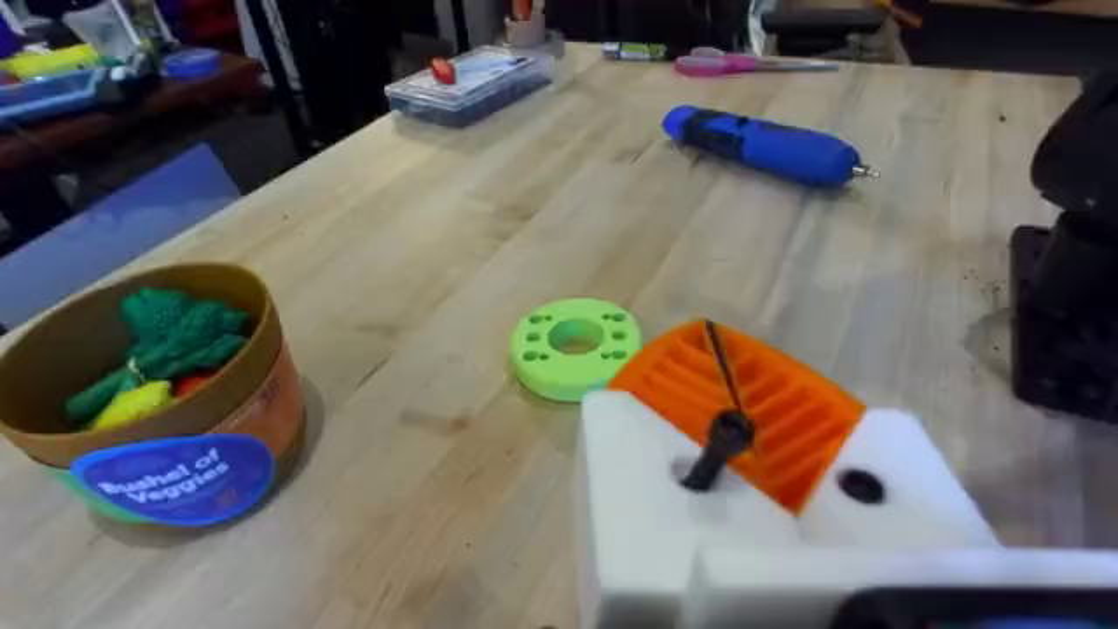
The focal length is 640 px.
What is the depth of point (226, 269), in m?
0.378
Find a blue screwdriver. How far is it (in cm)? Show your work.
Position in the image: (762, 145)
Edge pixels: (663, 125), (873, 172)
Size in the image = √((873 − 663)² + (172 − 125)²) = 215 px
Actual size ≈ 21.2 cm
Distance = focal length × actual size ÷ size in the image = 640 × 21.2 ÷ 215 = 63.1 cm
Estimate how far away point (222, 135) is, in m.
3.161
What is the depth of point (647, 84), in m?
0.842
